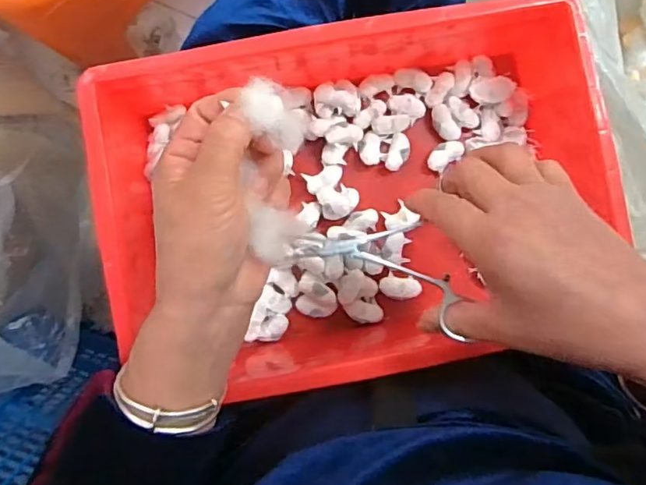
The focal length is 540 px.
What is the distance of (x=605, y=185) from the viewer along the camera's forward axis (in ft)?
1.272

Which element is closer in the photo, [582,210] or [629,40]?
[582,210]

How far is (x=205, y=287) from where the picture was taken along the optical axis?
0.290 metres

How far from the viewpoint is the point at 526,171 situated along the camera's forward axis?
1.009 feet

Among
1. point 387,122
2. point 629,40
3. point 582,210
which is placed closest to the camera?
point 582,210

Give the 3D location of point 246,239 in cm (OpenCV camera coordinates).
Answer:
(-4.2, -0.3, 30.0)

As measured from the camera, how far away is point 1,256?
21.28 inches

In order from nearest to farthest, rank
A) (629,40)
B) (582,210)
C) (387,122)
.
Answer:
1. (582,210)
2. (387,122)
3. (629,40)

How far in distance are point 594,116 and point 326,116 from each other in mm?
206

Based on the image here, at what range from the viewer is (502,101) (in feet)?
1.476

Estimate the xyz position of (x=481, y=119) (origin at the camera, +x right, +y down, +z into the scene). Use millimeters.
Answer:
(138, -108, 459)

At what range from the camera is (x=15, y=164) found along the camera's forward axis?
0.539m

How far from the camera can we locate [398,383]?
0.405 metres

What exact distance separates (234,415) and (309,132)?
8.87 inches

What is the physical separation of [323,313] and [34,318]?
35.0 cm

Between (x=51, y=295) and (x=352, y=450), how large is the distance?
423 millimetres

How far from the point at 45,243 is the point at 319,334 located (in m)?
0.333

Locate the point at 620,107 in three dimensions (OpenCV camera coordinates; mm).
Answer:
(297, -136, 523)

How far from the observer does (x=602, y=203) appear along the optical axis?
1.281 feet

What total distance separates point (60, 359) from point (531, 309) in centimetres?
53.8

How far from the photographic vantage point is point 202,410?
324mm

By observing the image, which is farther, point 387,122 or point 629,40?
point 629,40
